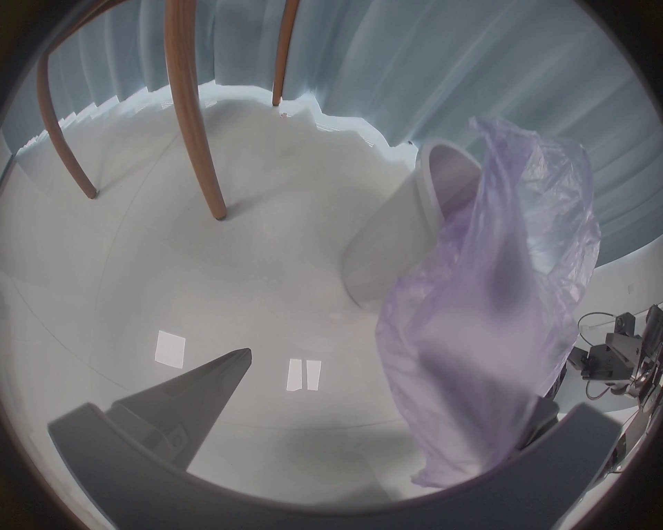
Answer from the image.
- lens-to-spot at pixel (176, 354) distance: 20.7 cm
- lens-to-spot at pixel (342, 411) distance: 26.3 cm
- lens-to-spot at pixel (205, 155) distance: 17.8 cm
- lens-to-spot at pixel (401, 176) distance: 48.4 cm
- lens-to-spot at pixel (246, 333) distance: 25.8 cm
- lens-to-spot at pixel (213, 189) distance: 22.8 cm
